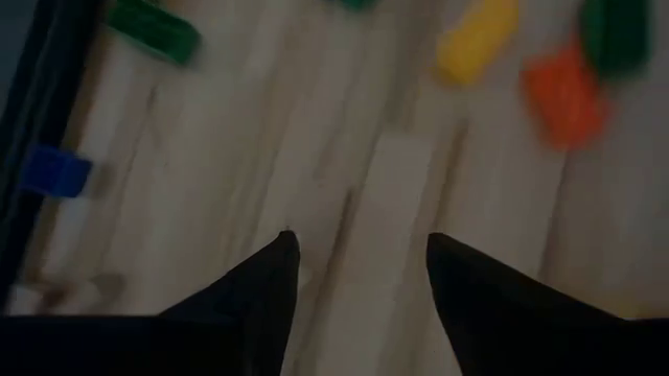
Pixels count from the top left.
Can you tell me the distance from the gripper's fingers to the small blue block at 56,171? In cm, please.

26.6 cm

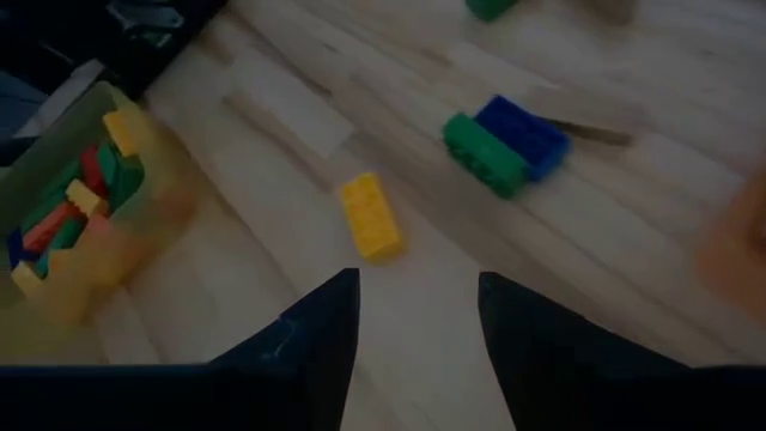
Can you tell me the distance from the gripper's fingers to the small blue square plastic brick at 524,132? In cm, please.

19.2 cm

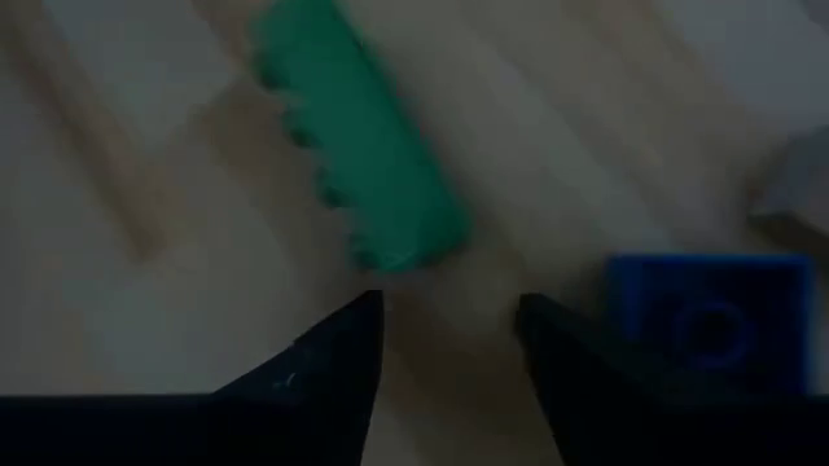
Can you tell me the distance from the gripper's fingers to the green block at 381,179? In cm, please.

4.2 cm

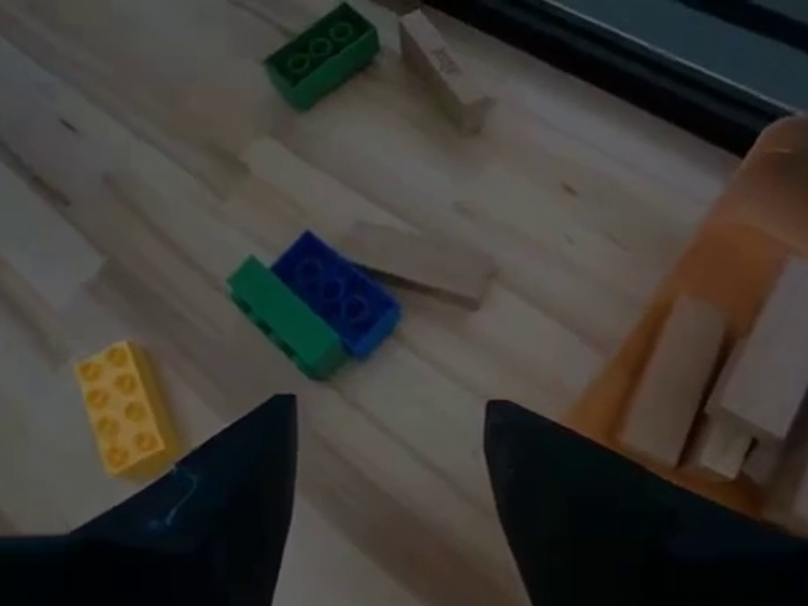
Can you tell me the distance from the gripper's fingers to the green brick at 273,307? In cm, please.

17.4 cm

